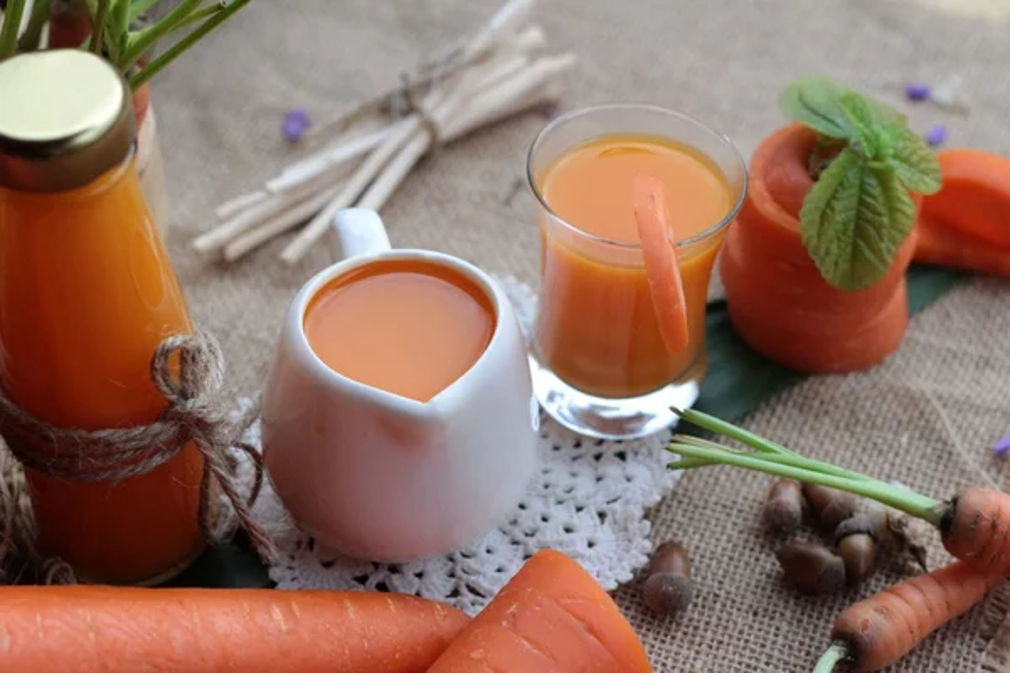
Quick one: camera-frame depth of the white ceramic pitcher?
approximately 20.5 in
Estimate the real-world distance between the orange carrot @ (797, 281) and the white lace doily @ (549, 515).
approximately 4.6 in
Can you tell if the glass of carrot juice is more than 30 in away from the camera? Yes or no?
no
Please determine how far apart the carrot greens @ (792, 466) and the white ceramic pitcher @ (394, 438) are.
approximately 5.0 in
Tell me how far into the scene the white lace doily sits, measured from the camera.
approximately 23.0 in
